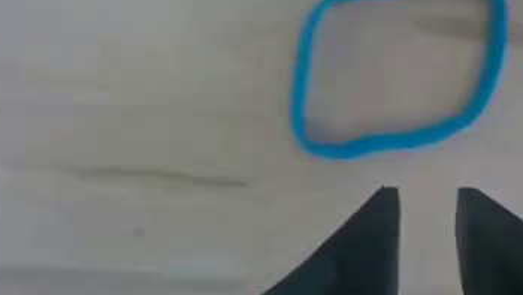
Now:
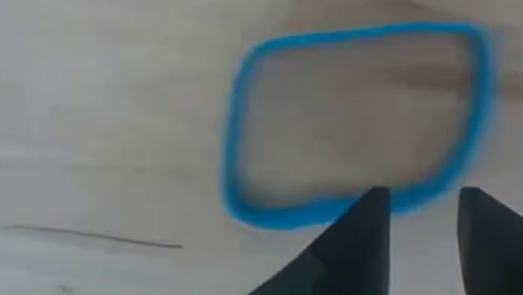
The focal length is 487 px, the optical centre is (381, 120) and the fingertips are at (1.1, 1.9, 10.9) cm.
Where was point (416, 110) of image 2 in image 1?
[446, 55]
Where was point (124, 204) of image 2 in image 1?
[204, 144]
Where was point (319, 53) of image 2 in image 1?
[371, 4]
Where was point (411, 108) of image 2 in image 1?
[442, 54]
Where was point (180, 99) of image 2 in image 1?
[257, 46]
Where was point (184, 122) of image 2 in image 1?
[260, 66]
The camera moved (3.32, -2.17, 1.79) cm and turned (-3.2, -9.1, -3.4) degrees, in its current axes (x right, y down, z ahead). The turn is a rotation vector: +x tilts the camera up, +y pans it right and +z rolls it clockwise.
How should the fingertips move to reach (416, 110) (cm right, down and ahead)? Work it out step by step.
Same point in image 1: (446, 55)
Lens distortion: small
With the camera's turn undone = (446, 55) rotated by (3.2, 9.1, 3.4) degrees = (533, 31)
Parallax in x = 533 - 416 = 117 px
Pixels from centre = 533 - 381 = 152 px
Depth = (focal length * move right - pixels from centre * move ahead) / parallax = (487 * 3.32 - 152 * 1.79) / 117 = (1616.84 - 272.08) / 117 = 1344.76 / 117 = 11.5 cm
Right of the camera = (x - centre x) * depth / focal length = (416 - 381) * 11.5 / 487 = 0.8 cm
Down from the camera = (y - centre y) * depth / focal length = (110 - 120) * 11.5 / 487 = -0.2 cm
Offset = (right, down, depth) - fingertips = (0.8, -0.2, 11.5) - (1.1, 1.9, 10.9) = (-0.3, -2.1, 0.6) cm
Between the fingers? maybe
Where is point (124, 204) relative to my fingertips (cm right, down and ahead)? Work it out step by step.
Same point in image 1: (204, 144)
Lens distortion: small
With the camera's turn undone = (204, 144) rotated by (3.2, 9.1, 3.4) degrees = (287, 108)
Parallax in x = 287 - 124 = 163 px
Pixels from centre = 287 - 381 = -94 px
Depth = (focal length * move right - pixels from centre * move ahead) / parallax = (487 * 3.32 - (-94) * 1.79) / 163 = (1616.84 - (-168.26)) / 163 = 1785.1 / 163 = 11.0 cm
Right of the camera = (x - centre x) * depth / focal length = (124 - 381) * 11.0 / 487 = -5.8 cm
Down from the camera = (y - centre y) * depth / focal length = (204 - 120) * 11.0 / 487 = 1.9 cm
Offset = (right, down, depth) - fingertips = (-5.8, 1.9, 11.0) - (1.1, 1.9, 10.9) = (-6.9, 0.0, 0.1) cm
Between the fingers? no
